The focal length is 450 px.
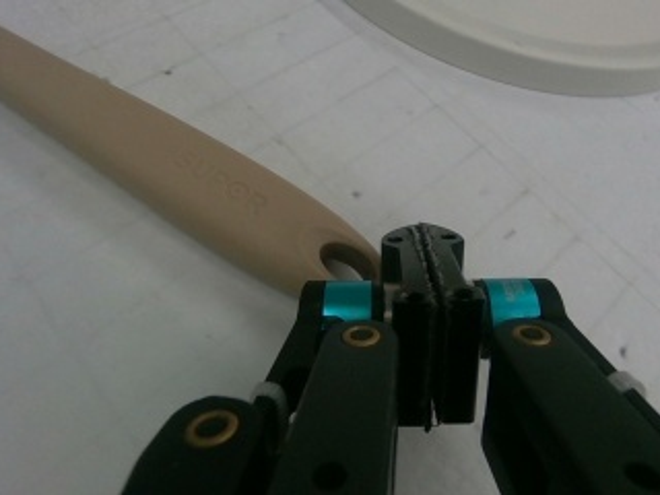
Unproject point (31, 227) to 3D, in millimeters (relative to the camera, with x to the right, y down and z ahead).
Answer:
(-70, -5, 112)

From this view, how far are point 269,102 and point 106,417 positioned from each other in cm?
9.1

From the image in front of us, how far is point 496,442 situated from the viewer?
0.229 feet

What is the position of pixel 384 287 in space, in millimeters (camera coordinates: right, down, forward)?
(10, 7, 80)

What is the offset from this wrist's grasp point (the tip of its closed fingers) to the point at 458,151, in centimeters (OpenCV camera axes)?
(2.0, -3.7, 2.0)

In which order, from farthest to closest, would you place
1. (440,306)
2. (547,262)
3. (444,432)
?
(547,262) > (444,432) > (440,306)

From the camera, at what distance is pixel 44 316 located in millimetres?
103

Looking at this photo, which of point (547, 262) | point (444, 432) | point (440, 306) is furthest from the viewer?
point (547, 262)

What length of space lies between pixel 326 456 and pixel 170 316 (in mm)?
66

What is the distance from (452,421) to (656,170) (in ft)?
0.384

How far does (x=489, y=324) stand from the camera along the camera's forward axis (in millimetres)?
75

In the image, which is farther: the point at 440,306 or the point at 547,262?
the point at 547,262

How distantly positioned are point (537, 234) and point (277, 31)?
104mm

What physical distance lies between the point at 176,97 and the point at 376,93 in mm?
59

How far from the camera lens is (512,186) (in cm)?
12.7

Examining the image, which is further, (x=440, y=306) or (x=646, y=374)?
(x=646, y=374)

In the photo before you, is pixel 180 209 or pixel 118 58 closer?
pixel 180 209

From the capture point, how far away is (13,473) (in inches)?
3.53

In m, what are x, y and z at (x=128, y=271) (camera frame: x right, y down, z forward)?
(-0.046, 0.006, 0.108)

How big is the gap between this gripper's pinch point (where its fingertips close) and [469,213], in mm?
29

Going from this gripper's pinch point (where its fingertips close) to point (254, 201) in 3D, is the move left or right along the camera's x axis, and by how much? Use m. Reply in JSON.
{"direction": "left", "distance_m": 0.036}

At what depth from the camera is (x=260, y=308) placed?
10.6 centimetres

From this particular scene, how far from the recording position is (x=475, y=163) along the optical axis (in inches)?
5.12

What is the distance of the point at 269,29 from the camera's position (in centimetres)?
14.7

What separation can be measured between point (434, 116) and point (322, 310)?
8.5 cm

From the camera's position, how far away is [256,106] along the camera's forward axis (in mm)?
133

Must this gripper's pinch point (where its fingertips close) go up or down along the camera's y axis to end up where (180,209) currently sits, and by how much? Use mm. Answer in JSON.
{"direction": "up", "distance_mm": 17}
